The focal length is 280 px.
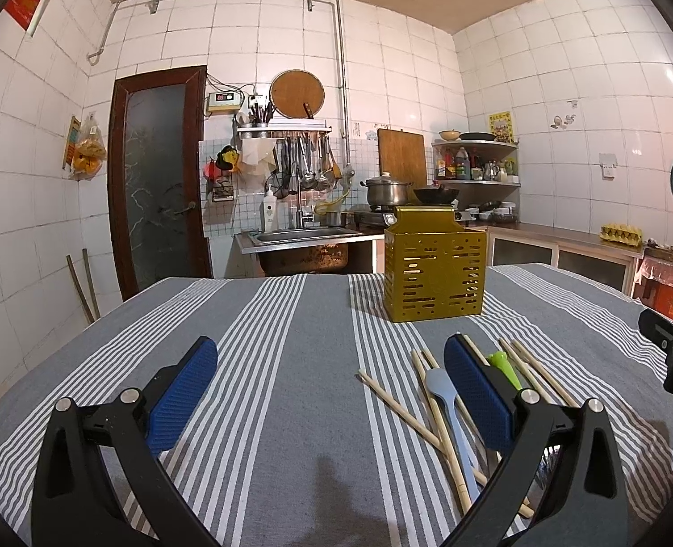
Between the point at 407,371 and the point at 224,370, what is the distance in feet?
0.654

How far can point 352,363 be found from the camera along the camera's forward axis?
29.6cm

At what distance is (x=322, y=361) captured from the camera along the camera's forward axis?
0.992ft

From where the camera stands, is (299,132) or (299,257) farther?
(299,132)

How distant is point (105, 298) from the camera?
1305mm

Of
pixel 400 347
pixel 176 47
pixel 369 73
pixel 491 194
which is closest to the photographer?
pixel 400 347

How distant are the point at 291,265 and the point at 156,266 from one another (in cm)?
92.4

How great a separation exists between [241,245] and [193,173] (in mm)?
671

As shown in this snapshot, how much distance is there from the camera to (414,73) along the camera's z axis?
1791mm

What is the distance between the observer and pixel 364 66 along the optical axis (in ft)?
5.320

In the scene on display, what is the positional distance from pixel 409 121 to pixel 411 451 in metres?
2.207

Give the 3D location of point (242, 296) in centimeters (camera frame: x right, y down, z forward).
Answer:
(-17.6, 4.5, 49.4)

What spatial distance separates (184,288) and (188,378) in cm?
53.0

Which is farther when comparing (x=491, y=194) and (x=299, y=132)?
(x=491, y=194)

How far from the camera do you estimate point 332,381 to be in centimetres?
26.6

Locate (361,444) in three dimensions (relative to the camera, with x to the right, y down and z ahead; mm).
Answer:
(20, 133, 185)

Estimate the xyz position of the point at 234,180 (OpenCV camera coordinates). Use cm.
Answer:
(-60.5, -54.8, 149.8)

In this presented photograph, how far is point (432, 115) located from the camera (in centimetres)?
193.9

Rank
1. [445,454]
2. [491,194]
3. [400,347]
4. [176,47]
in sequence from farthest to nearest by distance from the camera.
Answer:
[491,194], [176,47], [400,347], [445,454]

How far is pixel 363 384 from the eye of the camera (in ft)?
0.855

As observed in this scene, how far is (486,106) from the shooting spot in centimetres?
186.1

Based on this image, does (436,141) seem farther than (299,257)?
Yes

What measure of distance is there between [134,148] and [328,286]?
1.572m
